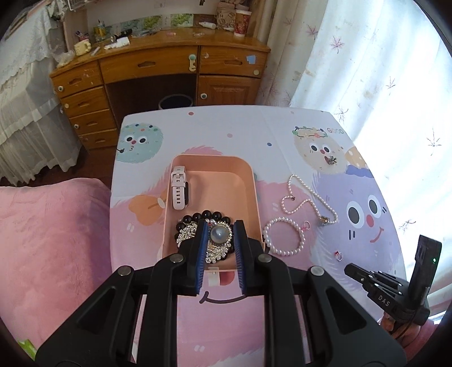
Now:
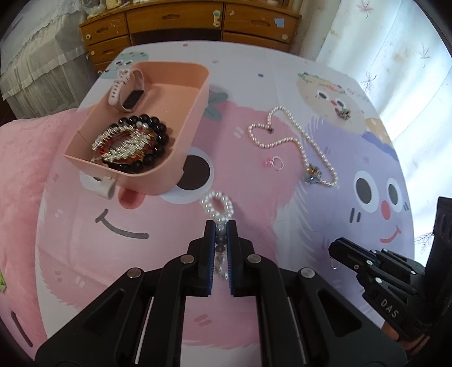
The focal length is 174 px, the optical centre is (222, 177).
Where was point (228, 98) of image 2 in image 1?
[258, 178]
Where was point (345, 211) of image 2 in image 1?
[345, 234]
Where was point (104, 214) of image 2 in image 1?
[205, 295]
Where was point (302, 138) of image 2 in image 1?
[312, 195]
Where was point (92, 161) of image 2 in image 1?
hidden
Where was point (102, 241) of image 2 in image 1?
[212, 313]
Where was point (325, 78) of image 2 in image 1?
[310, 125]
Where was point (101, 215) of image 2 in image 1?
[204, 297]
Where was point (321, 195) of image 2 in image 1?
[331, 231]
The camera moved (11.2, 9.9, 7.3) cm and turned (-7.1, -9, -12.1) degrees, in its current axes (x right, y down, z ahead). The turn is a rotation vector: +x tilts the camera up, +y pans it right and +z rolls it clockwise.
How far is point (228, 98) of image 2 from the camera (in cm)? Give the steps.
Same point in image 1: (258, 178)
Lens distortion: too large to triangulate
Depth ≈ 24.0 cm
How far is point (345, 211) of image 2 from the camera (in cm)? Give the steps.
Same point in image 1: (345, 234)
Lens distortion: too large to triangulate
Depth ≈ 18.4 cm
